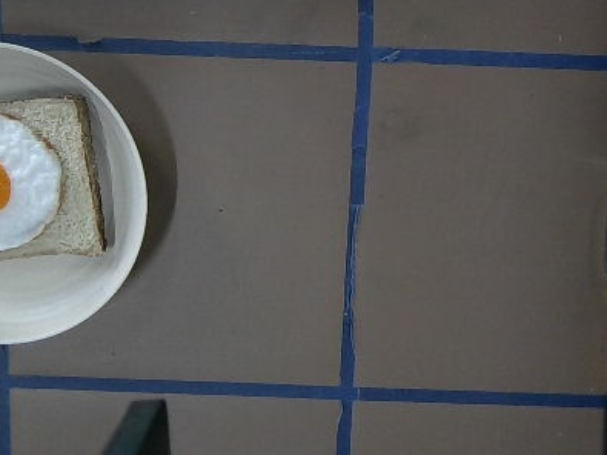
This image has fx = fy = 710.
If the robot kept only the right half of the image, would the plate at (23, 300) still be visible?

no

Which way should the plate at (23, 300) be pushed to move it toward the middle of the photo, left or right?

right

